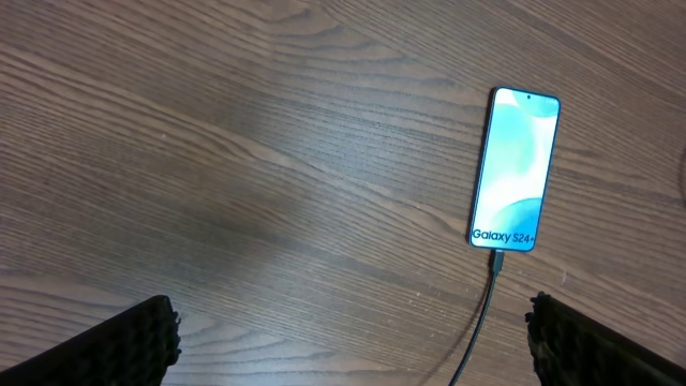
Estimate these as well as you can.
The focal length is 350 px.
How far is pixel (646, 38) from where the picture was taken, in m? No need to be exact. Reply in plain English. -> It's about 0.37 metres away.
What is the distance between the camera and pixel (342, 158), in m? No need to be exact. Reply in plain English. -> 0.31 metres, roughly.
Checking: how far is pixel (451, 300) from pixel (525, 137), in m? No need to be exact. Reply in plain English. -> ~0.18 metres
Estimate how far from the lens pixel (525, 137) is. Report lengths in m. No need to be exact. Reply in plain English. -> The camera is 0.34 metres from pixel (525, 137).
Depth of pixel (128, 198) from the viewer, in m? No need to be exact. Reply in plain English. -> 0.28 metres.
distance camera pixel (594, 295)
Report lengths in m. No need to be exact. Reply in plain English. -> Close to 0.39 metres.
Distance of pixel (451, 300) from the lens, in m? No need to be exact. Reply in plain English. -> The camera is 0.35 metres from pixel (451, 300).
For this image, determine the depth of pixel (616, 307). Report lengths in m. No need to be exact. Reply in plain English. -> I'd say 0.40 metres.
